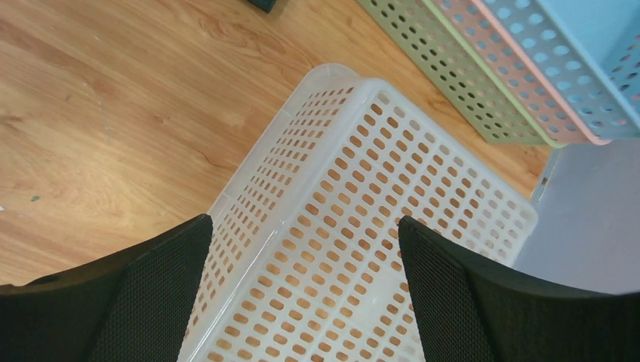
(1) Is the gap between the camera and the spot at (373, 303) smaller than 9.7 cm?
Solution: No
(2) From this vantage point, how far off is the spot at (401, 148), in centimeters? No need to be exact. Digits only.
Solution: 23
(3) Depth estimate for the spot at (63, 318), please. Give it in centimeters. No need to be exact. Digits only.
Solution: 6
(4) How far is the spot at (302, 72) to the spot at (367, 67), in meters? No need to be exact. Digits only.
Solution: 0.07
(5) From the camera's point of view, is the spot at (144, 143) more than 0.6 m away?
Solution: No
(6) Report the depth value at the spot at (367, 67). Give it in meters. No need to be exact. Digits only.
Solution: 0.34
